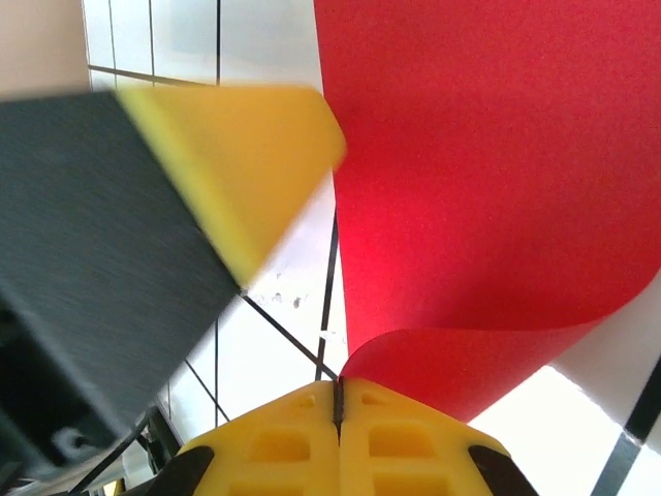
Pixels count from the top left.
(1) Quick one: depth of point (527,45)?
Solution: 3.4 inches.
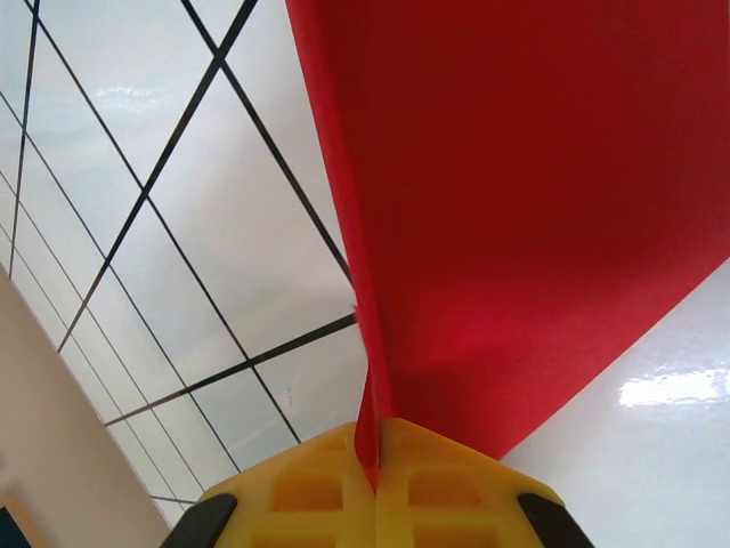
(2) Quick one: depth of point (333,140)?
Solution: 5.2 inches.
